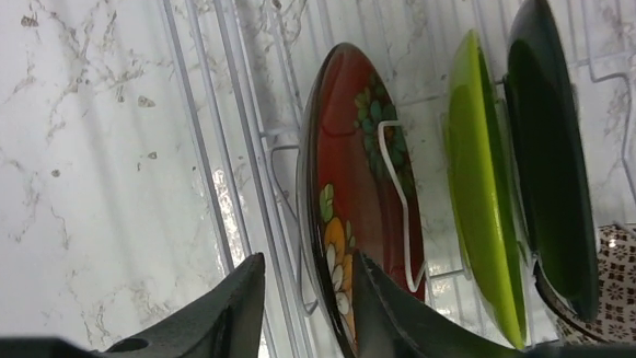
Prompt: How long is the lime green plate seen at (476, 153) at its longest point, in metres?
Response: Roughly 0.117 m.

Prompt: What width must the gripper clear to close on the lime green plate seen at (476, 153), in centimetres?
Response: It measures about 2.4 cm.

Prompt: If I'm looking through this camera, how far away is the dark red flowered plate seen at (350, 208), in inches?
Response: 6.6 in from the camera.

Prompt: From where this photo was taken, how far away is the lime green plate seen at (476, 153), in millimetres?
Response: Depth: 148 mm.

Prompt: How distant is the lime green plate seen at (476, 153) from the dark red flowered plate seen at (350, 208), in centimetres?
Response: Roughly 5.0 cm.

